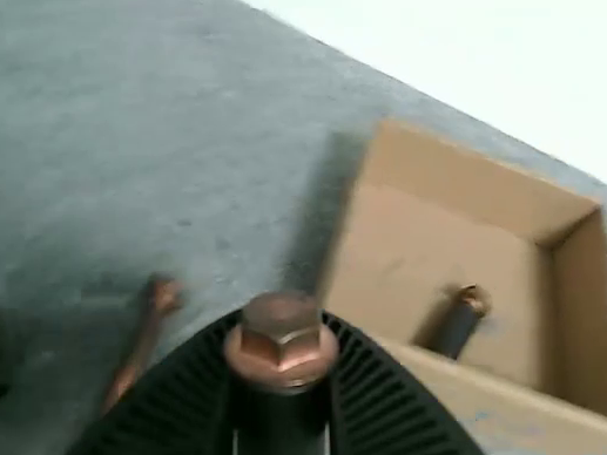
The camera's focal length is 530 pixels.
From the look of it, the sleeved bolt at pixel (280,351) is ten centimetres from the camera.
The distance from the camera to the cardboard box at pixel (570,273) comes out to thirty-three centimetres.
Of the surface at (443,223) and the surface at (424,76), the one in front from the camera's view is the surface at (443,223).
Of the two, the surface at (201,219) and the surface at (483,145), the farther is the surface at (483,145).
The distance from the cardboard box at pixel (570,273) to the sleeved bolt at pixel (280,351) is twenty-eight centimetres.
